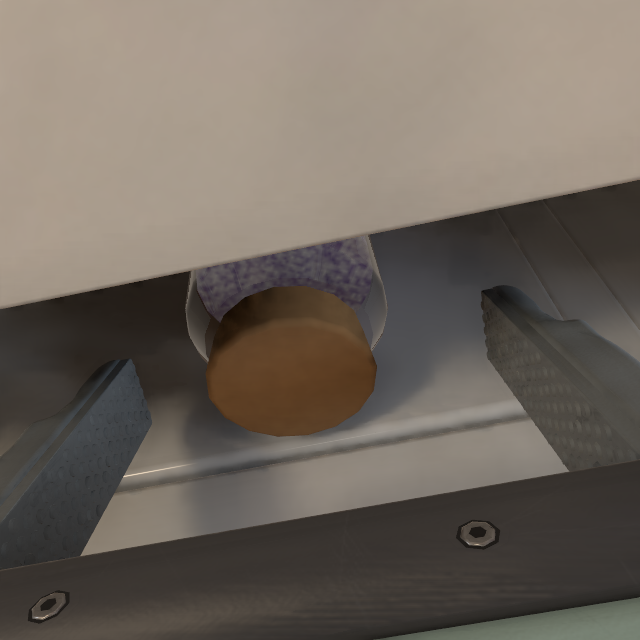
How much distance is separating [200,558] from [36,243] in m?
0.053

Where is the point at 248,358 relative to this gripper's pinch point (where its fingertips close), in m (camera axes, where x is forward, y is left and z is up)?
(-0.021, 0.017, 0.001)

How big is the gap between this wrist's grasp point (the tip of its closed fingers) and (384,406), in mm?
37

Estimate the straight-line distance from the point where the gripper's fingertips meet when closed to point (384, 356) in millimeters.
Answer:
46

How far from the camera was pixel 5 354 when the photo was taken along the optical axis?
266 mm

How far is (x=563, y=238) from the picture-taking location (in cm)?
25.5

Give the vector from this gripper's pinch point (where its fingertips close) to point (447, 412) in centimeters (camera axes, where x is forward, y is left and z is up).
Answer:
(1.3, -4.6, -1.9)

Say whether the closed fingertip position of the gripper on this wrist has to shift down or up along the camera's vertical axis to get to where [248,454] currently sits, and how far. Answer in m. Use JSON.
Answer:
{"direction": "down", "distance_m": 0.034}

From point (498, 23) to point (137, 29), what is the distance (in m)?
0.045

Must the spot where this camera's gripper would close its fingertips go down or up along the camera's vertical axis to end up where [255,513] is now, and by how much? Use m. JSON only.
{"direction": "down", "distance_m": 0.049}

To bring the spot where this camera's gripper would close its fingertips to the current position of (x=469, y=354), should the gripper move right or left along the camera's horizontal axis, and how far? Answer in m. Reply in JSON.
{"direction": "right", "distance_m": 0.058}

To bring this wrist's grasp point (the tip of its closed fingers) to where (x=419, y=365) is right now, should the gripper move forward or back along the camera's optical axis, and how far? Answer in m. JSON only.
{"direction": "forward", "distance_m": 0.030}

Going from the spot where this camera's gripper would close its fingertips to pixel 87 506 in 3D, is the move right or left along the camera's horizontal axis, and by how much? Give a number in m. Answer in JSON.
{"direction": "left", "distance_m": 0.053}

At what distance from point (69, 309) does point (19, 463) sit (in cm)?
16.9

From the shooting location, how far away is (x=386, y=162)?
85mm

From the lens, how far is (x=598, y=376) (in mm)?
113

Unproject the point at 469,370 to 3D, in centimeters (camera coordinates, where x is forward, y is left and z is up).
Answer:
(20.9, -5.4, -1.8)

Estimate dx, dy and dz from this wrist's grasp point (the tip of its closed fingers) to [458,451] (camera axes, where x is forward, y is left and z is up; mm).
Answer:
(3, -48, -30)

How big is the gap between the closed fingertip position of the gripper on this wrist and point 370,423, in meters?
0.034

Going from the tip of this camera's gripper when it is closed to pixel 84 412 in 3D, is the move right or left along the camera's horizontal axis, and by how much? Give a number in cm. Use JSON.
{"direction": "left", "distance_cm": 5.8}
